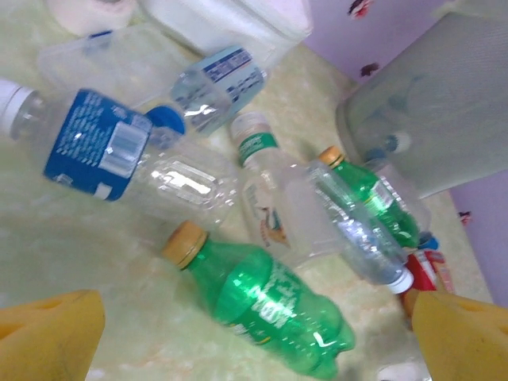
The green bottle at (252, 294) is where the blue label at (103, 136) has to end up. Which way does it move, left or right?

right

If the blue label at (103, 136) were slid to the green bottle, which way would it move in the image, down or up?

down

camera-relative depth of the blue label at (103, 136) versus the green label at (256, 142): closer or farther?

closer

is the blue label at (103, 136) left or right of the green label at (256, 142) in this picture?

left

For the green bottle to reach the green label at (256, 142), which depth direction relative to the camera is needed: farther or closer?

farther

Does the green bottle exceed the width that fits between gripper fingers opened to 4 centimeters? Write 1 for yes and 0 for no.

1

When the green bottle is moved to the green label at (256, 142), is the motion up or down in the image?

up

